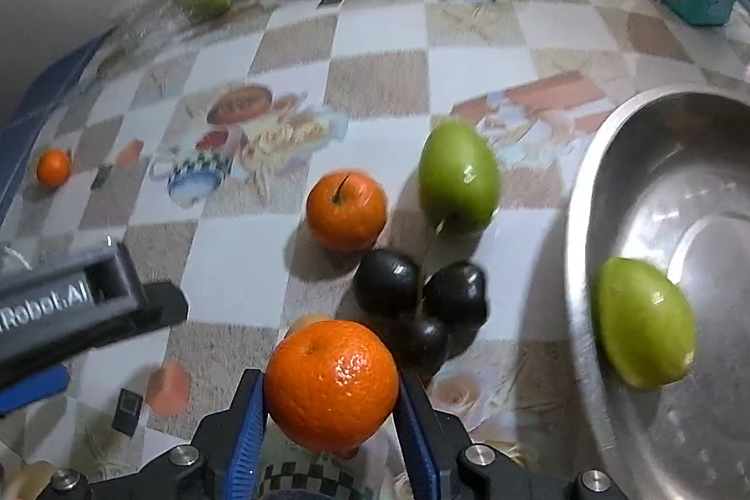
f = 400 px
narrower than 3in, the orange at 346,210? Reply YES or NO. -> YES
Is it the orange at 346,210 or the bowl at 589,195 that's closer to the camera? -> From the camera's viewpoint, the closer of the orange at 346,210 and the bowl at 589,195 is the bowl.
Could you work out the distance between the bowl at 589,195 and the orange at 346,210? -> The actual distance between the bowl at 589,195 and the orange at 346,210 is close to 0.100m.
